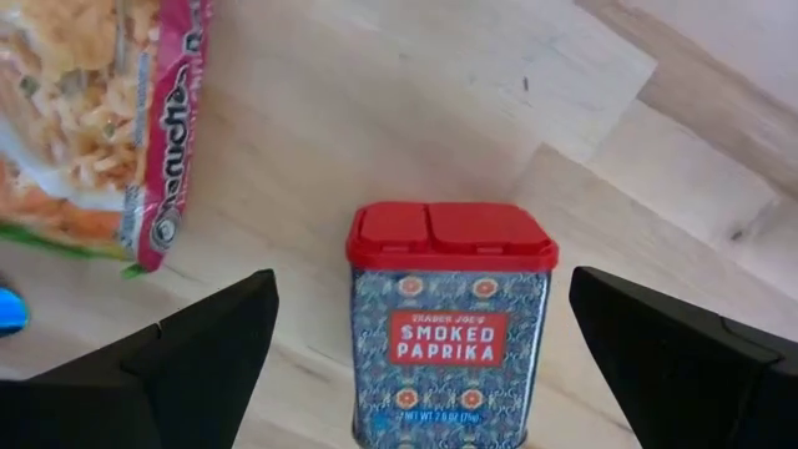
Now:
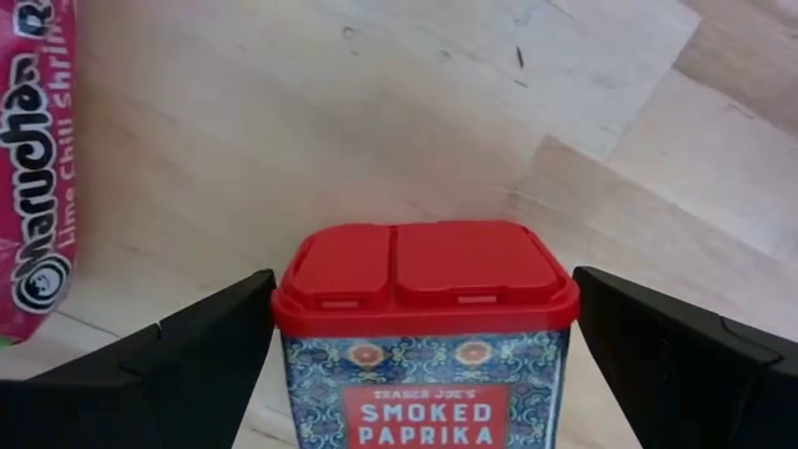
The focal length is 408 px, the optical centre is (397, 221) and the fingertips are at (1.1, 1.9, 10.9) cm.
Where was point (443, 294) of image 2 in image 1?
[466, 246]
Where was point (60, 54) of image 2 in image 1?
[199, 63]
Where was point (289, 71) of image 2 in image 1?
[355, 84]
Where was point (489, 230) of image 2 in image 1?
[498, 208]
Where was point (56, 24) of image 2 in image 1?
[201, 43]
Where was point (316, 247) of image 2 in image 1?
[370, 214]
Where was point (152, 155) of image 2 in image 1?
[246, 140]
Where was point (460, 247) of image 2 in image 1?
[477, 218]
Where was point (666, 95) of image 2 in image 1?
[632, 118]
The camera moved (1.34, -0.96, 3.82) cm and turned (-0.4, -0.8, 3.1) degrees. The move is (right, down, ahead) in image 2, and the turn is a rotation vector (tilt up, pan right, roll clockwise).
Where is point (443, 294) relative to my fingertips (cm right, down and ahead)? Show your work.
Match in image 1: (466, 246)
Lens distortion: small
With the camera's turn undone = (466, 246) rotated by (0.4, 0.8, -3.1) degrees = (473, 239)
Shift in y = 239 − 294 = -55 px
Pixels from centre = 239 − 221 = 18 px
Depth = (focal length × move down − pixels from centre × move ahead) / shift = (408 × (-0.96) − 18 × 3.82) / (-55) = (-391.68 − 68.76) / (-55) = -460.44 / (-55) = 8.4 cm
Right of the camera = (x − centre x) × depth / focal length = (443 − 397) × 8.4 / 408 = 0.9 cm
Down from the camera = (y − centre y) × depth / focal length = (294 − 221) × 8.4 / 408 = 1.5 cm
Offset = (right, down, depth) − fingertips = (0.9, 1.5, 8.4) − (1.1, 1.9, 10.9) = (-0.2, -0.4, -2.5) cm
Would closing now pinch that exact spot? maybe
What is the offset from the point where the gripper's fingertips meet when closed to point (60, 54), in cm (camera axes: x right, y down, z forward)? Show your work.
Match in image 1: (199, 63)
Lens distortion: small
With the camera's turn undone = (199, 63) rotated by (0.4, 0.8, -3.1) degrees = (197, 72)
Shift in x = 197 − 60 = 137 px
Pixels from centre = 197 − 397 = -200 px
Depth = (focal length × move right − pixels from centre × move ahead) / shift = (408 × 1.34 − (-200) × 3.82) / 137 = (546.72 − (-764)) / 137 = 1310.72 / 137 = 9.6 cm
Right of the camera = (x − centre x) × depth / focal length = (60 − 397) × 9.6 / 408 = -7.9 cm
Down from the camera = (y − centre y) × depth / focal length = (54 − 221) × 9.6 / 408 = -3.9 cm
Offset = (right, down, depth) − fingertips = (-7.9, -3.9, 9.6) − (1.1, 1.9, 10.9) = (-9.0, -5.8, -1.3) cm
Would closing now pinch that exact spot? no
